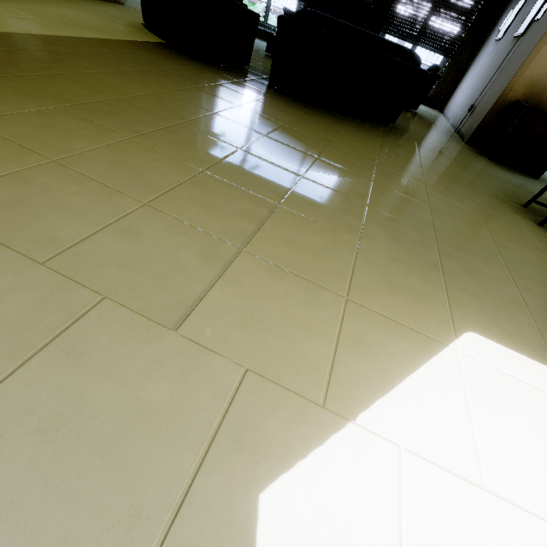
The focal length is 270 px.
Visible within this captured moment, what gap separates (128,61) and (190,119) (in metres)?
1.46

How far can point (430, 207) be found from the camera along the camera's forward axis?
222 cm

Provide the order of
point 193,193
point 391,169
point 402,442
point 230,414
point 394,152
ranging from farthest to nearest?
point 394,152 > point 391,169 > point 193,193 > point 402,442 > point 230,414

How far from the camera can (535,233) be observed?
248 centimetres

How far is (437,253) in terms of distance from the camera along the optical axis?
5.54 feet

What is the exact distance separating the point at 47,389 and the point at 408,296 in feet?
4.46

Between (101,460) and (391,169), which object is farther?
(391,169)

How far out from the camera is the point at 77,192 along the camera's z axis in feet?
3.85

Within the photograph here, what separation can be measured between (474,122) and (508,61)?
1049mm

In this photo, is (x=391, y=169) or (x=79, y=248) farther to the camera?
(x=391, y=169)

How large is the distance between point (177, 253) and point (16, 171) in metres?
0.80

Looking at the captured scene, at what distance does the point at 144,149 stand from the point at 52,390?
4.57ft

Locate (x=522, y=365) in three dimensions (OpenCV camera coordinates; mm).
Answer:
(1070, 395, 1175)

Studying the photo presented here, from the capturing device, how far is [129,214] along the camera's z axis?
46.0 inches

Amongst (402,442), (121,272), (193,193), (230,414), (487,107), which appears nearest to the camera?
(230,414)

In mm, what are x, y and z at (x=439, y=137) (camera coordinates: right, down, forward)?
(2911, -2387, 4789)

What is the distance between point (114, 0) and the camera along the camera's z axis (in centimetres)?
541

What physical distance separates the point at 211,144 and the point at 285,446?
1.88m

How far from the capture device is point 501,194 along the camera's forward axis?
314 centimetres

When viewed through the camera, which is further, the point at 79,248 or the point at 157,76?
the point at 157,76

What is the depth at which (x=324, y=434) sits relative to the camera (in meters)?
0.75

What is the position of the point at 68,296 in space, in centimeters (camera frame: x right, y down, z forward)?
(-62, 7, 83)

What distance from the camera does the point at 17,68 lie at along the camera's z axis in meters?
1.92
